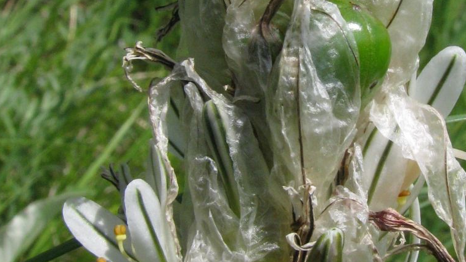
[request] I'm curious how long the round green fruit located at (367, 45) is. Use inches. Just the number.
[reply] 0.4
[request] how far is the white flower located at (122, 253) from the flower petal located at (150, 233) in real life
Use inches. Just the number.
[reply] 0.3
